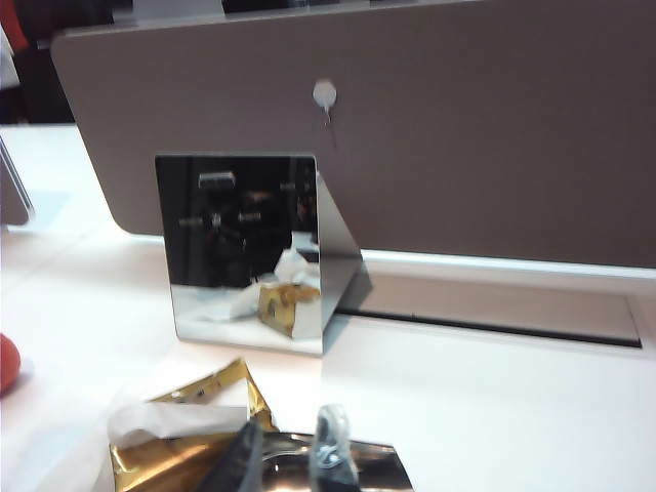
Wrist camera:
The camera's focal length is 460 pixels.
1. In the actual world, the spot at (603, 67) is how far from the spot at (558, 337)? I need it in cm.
approx 29.9 cm
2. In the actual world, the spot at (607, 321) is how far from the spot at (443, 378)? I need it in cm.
approx 21.9 cm
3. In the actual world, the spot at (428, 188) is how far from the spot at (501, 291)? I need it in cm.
approx 16.9 cm
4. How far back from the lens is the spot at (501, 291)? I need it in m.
Close to 0.622 m.
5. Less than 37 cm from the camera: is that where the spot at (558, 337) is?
no
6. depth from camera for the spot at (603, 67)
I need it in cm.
I'd estimate 49.4 cm.
